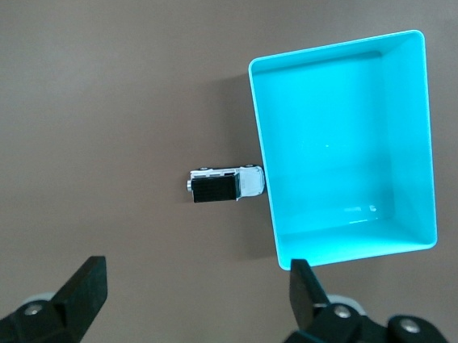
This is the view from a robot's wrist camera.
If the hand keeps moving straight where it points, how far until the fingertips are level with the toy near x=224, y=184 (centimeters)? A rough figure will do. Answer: about 34 cm
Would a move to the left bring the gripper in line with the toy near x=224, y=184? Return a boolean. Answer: false
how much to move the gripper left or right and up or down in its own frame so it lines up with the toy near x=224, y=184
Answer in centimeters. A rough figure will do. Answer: right: 2 cm, down: 4 cm
